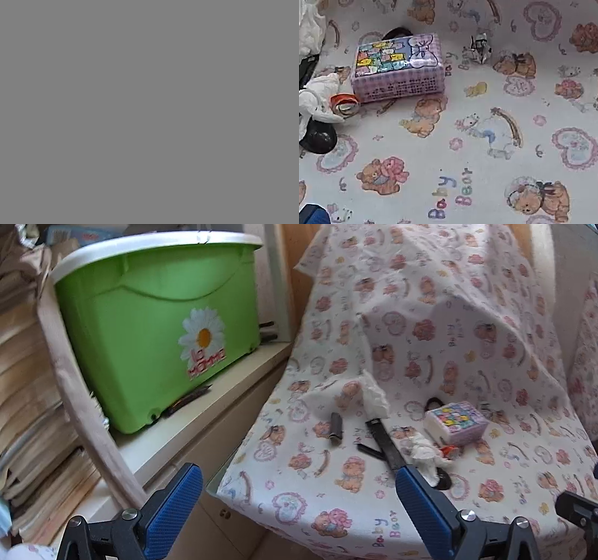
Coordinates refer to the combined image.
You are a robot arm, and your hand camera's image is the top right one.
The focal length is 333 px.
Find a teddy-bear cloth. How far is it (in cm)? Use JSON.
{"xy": [522, 127], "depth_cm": 23.2}
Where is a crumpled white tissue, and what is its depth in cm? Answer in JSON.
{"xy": [304, 29], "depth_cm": 28.3}
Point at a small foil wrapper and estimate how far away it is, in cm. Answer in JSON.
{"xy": [480, 51], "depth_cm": 28.6}
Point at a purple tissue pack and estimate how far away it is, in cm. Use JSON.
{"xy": [400, 67], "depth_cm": 24.3}
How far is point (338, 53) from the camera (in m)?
0.310
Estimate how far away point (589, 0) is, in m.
0.252
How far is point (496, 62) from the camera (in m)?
0.285
